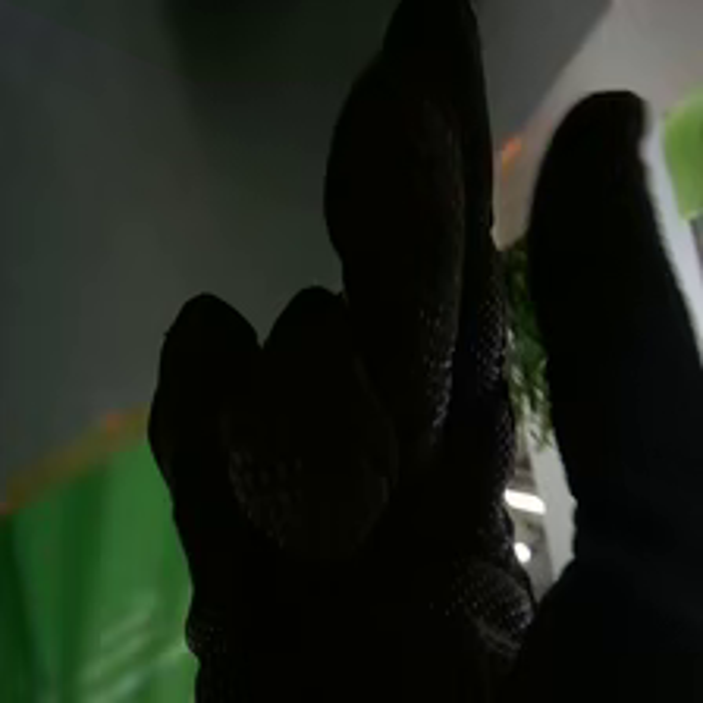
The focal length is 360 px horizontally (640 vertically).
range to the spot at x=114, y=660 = 43.4 in
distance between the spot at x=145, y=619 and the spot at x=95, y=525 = 9.2 in
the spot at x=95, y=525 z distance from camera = 44.3 in
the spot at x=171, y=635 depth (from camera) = 45.4 in
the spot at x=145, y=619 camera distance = 44.7 in
